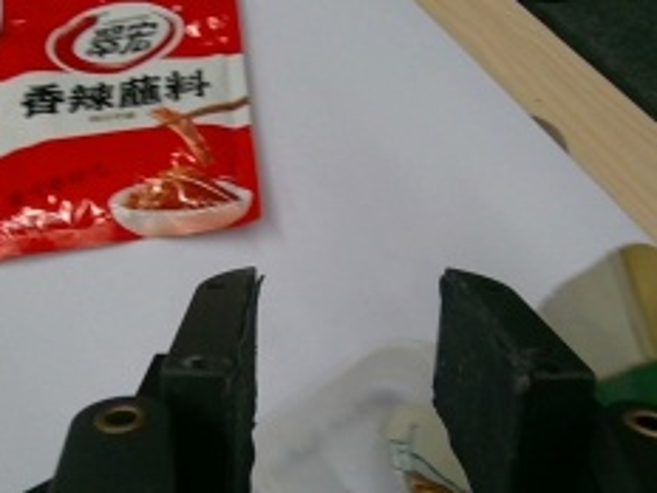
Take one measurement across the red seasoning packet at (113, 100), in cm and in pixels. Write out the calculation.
Physical size ~ 14.7 cm
Edges: (0, 115), (245, 84)
Apparent size = sqrt((245 - 0)**2 + (115 - 84)**2) = 247 px
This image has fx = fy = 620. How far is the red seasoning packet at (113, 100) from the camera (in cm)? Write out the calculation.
Depth = focal length * physical size / apparent size = 620 * 14.7 / 247 = 36.9 cm
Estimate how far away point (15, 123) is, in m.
0.36
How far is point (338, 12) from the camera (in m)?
0.42
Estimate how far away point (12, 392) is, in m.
0.30
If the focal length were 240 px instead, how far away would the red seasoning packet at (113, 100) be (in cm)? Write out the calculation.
Depth = focal length * physical size / apparent size = 240 * 14.7 / 247 = 14.3 cm
